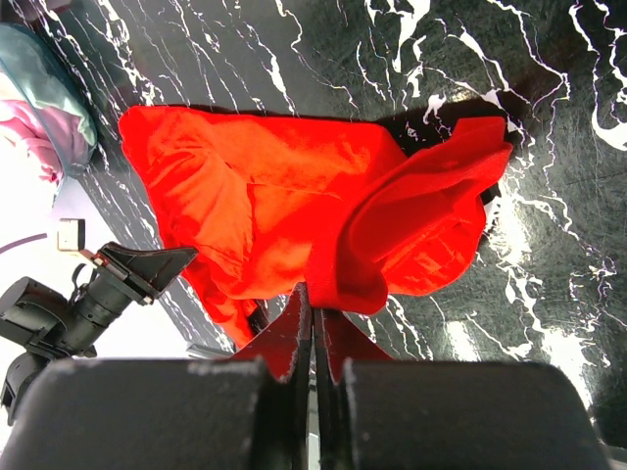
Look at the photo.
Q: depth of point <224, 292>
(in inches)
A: Approx. 21 inches.
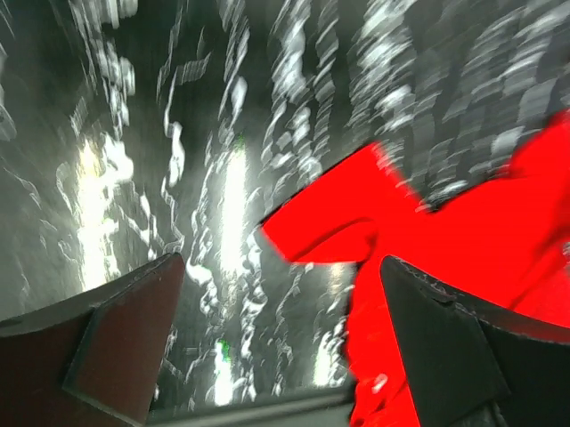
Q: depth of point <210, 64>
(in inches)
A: Approx. 13 inches.
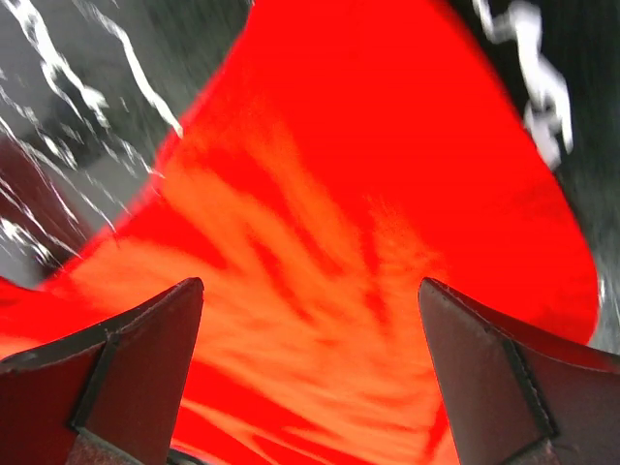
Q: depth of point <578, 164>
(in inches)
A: Approx. 5 inches.
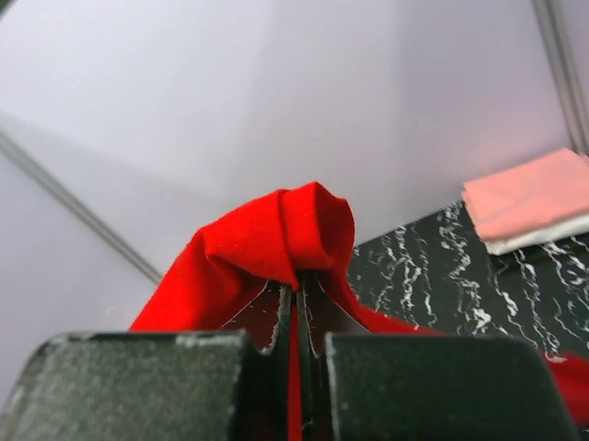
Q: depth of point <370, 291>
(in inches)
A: Approx. 34 inches.
